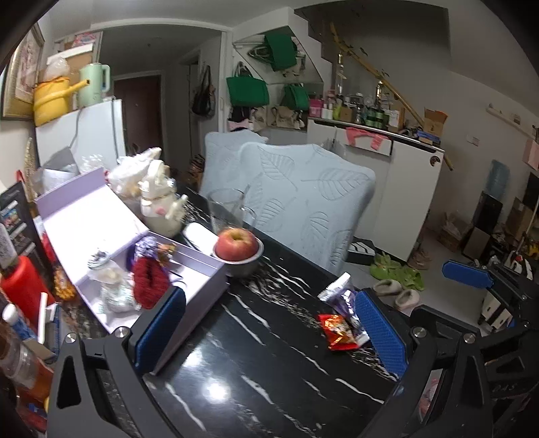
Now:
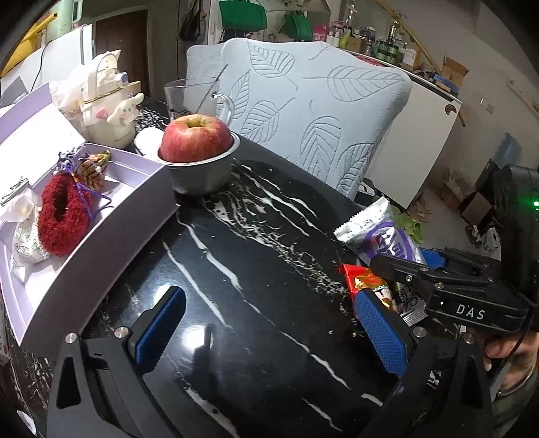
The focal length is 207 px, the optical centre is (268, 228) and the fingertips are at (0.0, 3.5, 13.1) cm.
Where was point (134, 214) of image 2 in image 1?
[208, 290]
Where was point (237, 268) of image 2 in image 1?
[266, 317]
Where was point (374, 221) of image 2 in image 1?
[340, 288]
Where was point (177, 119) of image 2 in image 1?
[224, 232]
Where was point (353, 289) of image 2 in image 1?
[324, 326]
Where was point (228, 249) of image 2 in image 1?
[260, 308]
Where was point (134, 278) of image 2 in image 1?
[207, 323]
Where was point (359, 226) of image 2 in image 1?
[332, 291]
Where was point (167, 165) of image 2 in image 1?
[224, 262]
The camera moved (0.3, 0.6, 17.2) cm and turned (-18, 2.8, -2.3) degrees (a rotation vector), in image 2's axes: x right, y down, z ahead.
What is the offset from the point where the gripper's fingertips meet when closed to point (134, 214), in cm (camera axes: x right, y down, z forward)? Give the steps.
In image 1: (208, 290)
Lens distortion: too large to triangulate
Depth by eye ≈ 15.6 cm
Right of the camera ≈ -11.9 cm
Down from the camera ≈ -1.2 cm
Offset = (right, down, depth) - fingertips = (-11.9, -1.2, 15.6) - (0.0, 3.5, 13.1) = (-11.9, -4.7, 2.5) cm
If I closed now, would that point be between the fingertips? no
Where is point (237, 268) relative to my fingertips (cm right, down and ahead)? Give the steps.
In image 1: (266, 317)
Lens distortion: too large to triangulate
Depth by eye ≈ 17.7 cm
Right of the camera = (x - centre x) * depth / focal length = (237 - 268) * 17.7 / 207 = -2.7 cm
Down from the camera = (y - centre y) * depth / focal length = (268 - 228) * 17.7 / 207 = 3.4 cm
Offset = (right, down, depth) - fingertips = (-2.7, 3.4, 17.7) - (0.0, 3.5, 13.1) = (-2.7, -0.1, 4.6) cm
If I closed now, would that point be between the fingertips? no
